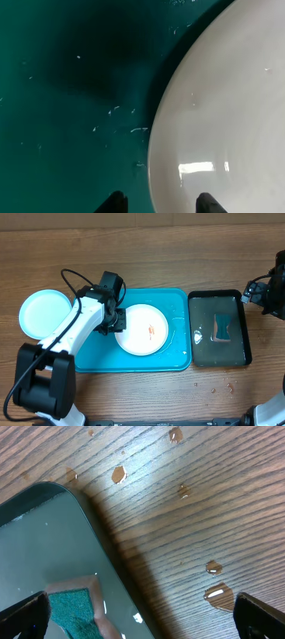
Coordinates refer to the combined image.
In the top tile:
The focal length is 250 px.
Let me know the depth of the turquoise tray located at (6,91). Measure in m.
0.127 metres
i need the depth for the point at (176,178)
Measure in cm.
13.5 centimetres
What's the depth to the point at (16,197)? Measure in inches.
5.8 inches
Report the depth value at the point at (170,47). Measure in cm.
11.8 centimetres
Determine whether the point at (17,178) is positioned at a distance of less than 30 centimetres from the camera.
Yes
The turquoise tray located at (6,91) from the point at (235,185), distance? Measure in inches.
5.1 inches
